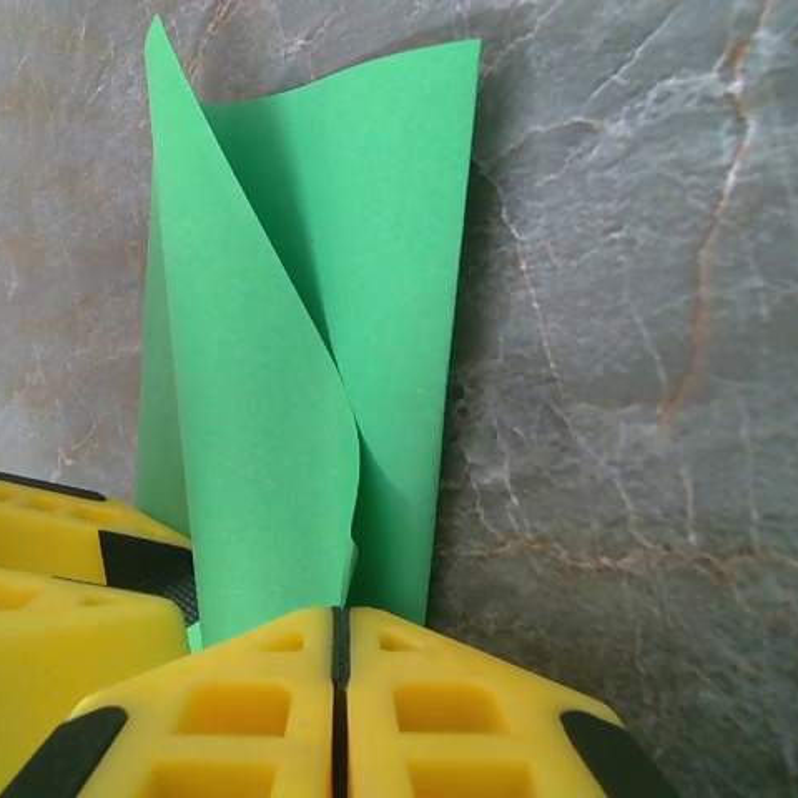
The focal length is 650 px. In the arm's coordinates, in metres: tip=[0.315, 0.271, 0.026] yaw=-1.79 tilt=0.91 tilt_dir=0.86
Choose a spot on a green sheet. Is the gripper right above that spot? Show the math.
Green sheet: pixel (306, 233)
Spot straight below the gripper: (394, 619)
Offset right in the picture ≈ -0.013 m
Offset up in the picture ≈ 0.060 m
Picture right, in the arm's axes = (cos(yaw), sin(yaw)) = (cos(-1.79), sin(-1.79)) = (-0.217, -0.976)
Picture up, in the arm's axes = (-sin(yaw), cos(yaw)) = (0.976, -0.217)
Move = offset right × picture right + offset up × picture up = -0.013 × (-0.217, -0.976) + 0.060 × (0.976, -0.217) = (0.061, 0.000) m
Target = tip + move = (0.315, 0.271) + (0.061, 0.000) = (0.376, 0.271) m
Length of the move = √(0.061² + 0.000²) = 0.061 m
Lined up (within 0.02 m)? 0.061 ≥ 0.02, so no
